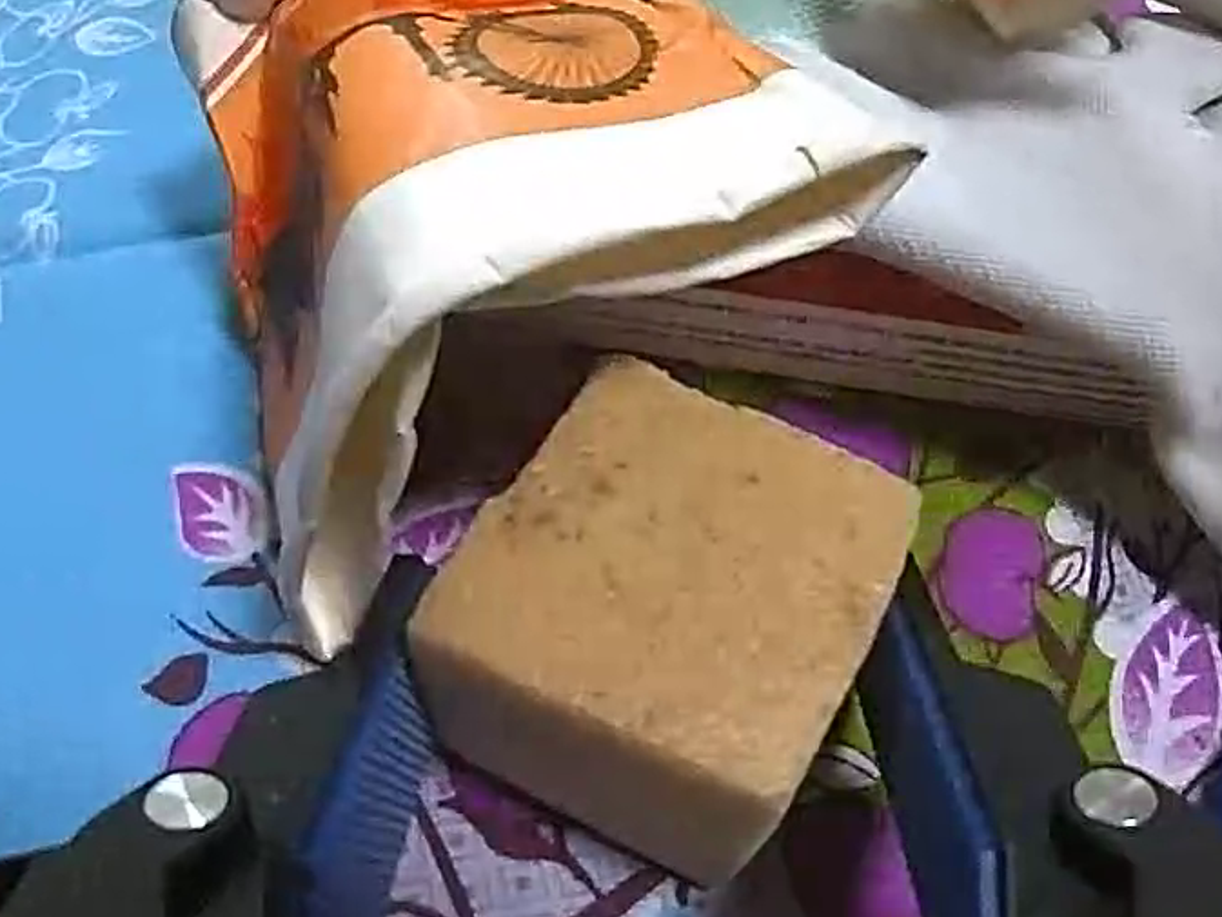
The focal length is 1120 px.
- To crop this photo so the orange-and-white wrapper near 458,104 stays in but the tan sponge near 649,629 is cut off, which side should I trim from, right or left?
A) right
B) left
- A)
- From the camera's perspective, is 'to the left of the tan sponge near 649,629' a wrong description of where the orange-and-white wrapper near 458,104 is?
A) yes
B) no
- B)
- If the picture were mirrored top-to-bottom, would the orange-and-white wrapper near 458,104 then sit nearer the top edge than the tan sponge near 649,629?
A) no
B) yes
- A)
